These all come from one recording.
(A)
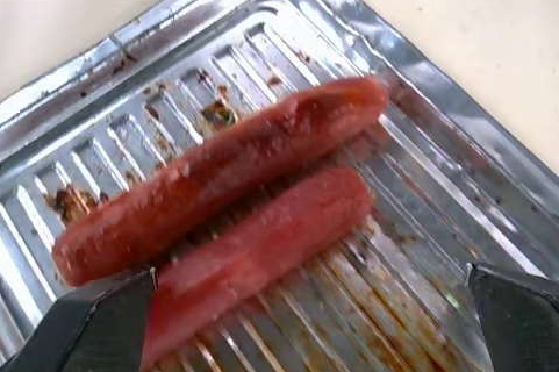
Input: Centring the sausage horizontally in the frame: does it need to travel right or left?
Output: right
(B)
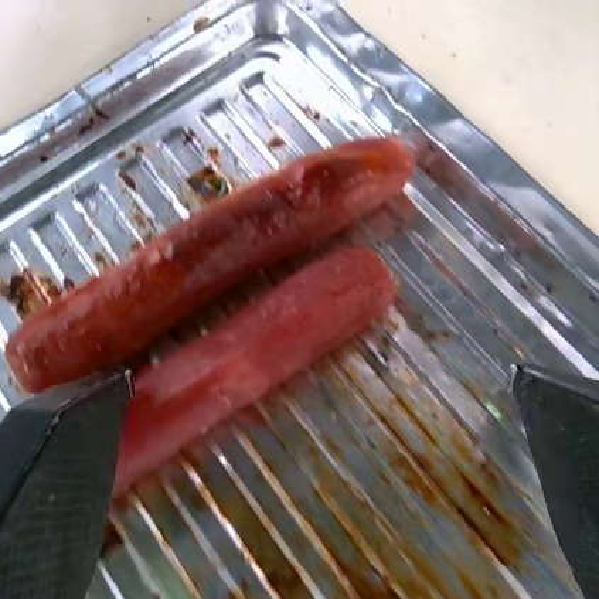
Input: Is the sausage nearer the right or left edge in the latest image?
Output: left
